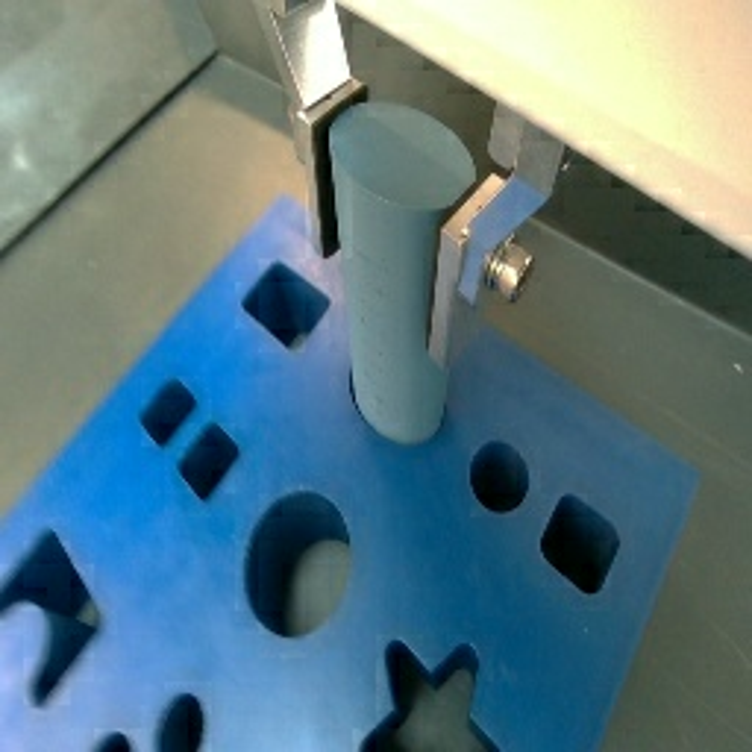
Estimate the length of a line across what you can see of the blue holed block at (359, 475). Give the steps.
True size ≈ 28.3 cm
Edges: (39, 475), (694, 475)
Apparent size = 694 - 39 = 655 px
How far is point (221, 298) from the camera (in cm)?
24.5
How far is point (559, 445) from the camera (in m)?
0.18
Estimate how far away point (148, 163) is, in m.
0.40
